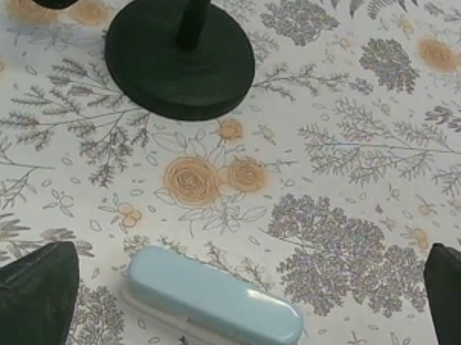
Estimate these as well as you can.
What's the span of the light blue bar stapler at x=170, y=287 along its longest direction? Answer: About 4.0 inches
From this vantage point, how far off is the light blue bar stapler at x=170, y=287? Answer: About 13.1 inches
